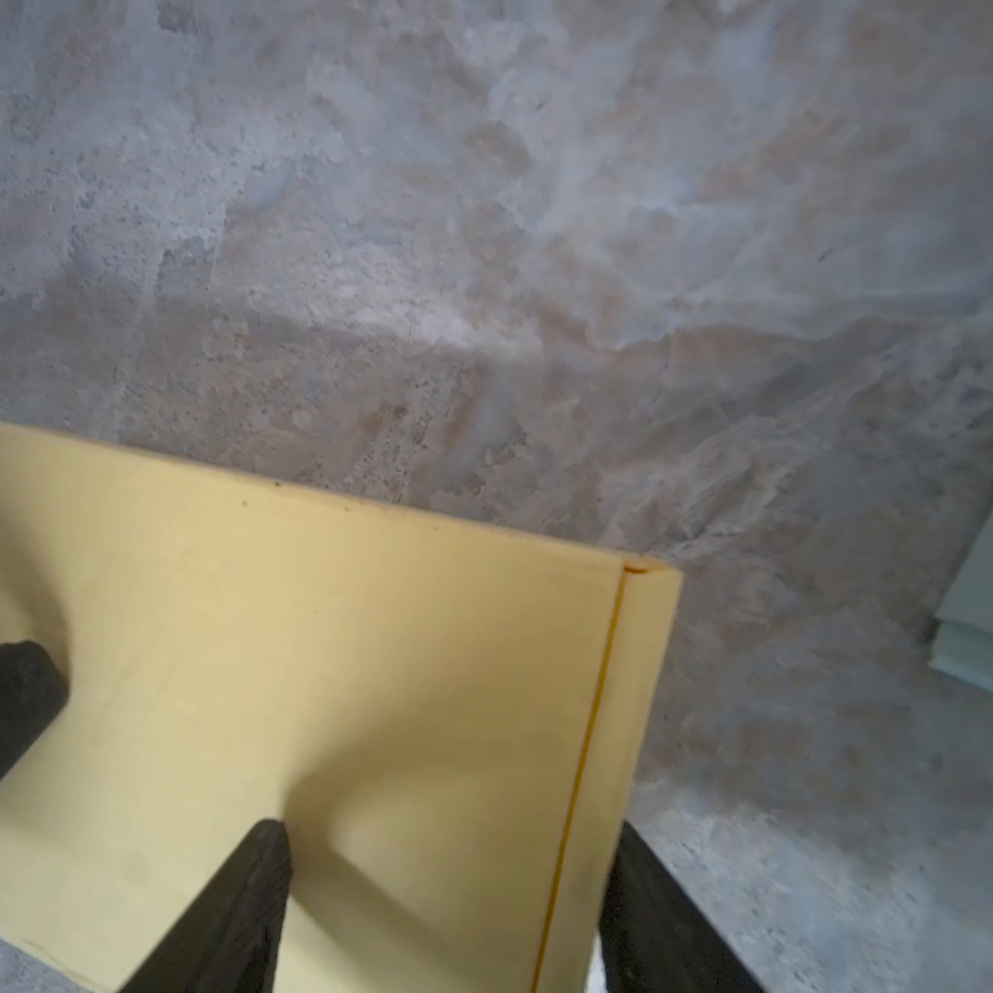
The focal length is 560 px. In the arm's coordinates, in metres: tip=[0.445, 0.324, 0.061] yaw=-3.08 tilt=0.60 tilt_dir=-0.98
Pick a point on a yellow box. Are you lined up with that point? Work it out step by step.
Yellow box: at (266, 620)
Spot straight below the gripper: (423, 854)
Gap right in the image ≈ -0.026 m
Gap up in the image ≈ 0.037 m
Image right, in the arm's axes = (cos(yaw), sin(yaw)) = (cos(-3.08), sin(-3.08)) = (-0.998, -0.062)
Image up, in the arm's axes = (-sin(yaw), cos(yaw)) = (0.062, -0.998)
Move = gap right * image right + gap up * image up = -0.026 * (-0.998, -0.062) + 0.037 * (0.062, -0.998) = (0.028, -0.035) m
Target = tip + move = (0.445, 0.324) + (0.028, -0.035) = (0.473, 0.289) m
Distance to move = sqrt(0.028^2 + (-0.035)^2) = 0.045 m
Lined up (within 0.02 m)? 0.045 >= 0.02, so no
